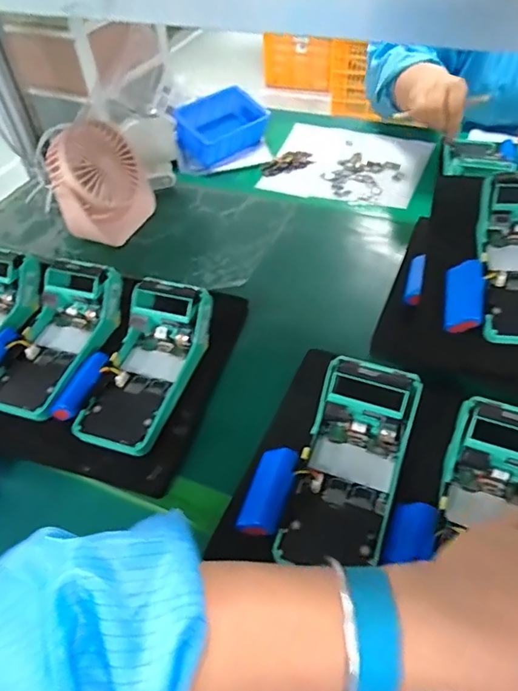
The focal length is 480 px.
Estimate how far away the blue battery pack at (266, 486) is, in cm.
37.6
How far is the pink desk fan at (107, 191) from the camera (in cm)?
62.7
